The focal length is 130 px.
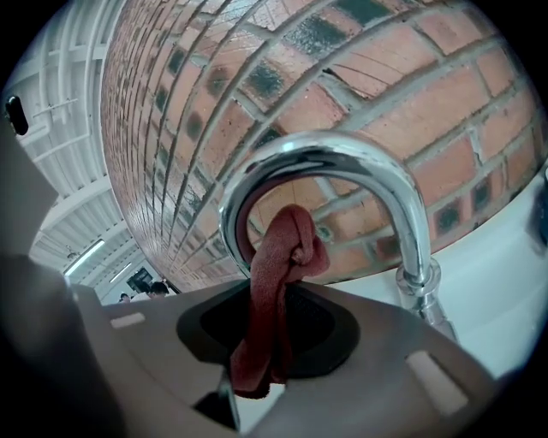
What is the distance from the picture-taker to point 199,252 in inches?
15.25

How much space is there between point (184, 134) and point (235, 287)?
238mm

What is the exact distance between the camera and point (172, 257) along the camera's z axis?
0.68 m

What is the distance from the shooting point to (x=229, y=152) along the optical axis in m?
0.16

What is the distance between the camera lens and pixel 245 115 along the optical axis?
0.12m

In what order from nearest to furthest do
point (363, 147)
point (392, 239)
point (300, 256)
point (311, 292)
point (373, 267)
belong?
point (363, 147)
point (311, 292)
point (300, 256)
point (392, 239)
point (373, 267)

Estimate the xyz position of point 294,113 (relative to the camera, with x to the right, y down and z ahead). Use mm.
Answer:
(20, -103, 108)

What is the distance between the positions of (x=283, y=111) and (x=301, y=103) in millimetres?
20

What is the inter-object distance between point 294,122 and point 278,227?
0.11m

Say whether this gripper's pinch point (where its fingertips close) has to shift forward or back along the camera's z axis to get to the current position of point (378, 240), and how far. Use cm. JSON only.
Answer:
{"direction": "forward", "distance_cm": 3.3}

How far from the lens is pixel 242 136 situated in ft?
0.46

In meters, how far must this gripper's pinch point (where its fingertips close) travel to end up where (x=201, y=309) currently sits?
0.06

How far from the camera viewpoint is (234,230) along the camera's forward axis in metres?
0.09

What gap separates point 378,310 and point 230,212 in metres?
0.10

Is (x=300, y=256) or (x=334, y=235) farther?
(x=334, y=235)

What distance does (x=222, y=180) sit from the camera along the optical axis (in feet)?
0.62

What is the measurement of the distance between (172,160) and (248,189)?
26.1 cm

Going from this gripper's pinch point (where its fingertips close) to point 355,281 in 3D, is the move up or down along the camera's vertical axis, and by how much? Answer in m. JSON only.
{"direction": "down", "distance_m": 0.056}

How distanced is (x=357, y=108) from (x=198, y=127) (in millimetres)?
202

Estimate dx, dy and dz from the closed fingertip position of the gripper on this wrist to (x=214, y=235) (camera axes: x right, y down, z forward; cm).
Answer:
(-13.1, -1.0, 17.7)

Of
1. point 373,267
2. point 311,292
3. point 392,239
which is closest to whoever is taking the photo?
point 311,292

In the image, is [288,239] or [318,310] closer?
[318,310]

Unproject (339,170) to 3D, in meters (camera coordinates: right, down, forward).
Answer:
(0.029, -0.021, 0.053)

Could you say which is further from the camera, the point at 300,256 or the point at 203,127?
the point at 203,127

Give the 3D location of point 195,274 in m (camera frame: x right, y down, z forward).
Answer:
(-0.417, 0.305, 0.595)

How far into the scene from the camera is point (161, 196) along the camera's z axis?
31.0 cm

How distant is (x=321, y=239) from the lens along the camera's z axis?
173mm
